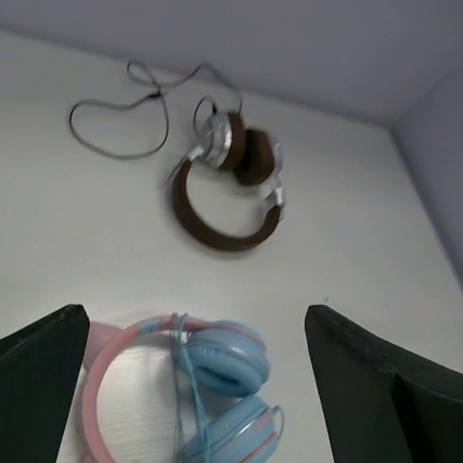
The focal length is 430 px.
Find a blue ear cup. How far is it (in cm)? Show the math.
Position in the image: (231, 363)
Edge pixels: (193, 369), (264, 350)
Apparent size = sqrt((264 - 193)^2 + (369 - 350)^2) = 73 px
Physical size ≈ 7.3 cm
Depth = focal length * physical size / apparent size = 430 * 7.3 / 73 = 43.0 cm
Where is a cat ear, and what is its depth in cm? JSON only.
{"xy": [101, 333], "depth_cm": 41.3}
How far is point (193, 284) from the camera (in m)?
0.50
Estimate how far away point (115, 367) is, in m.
0.41
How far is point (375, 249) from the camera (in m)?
0.68
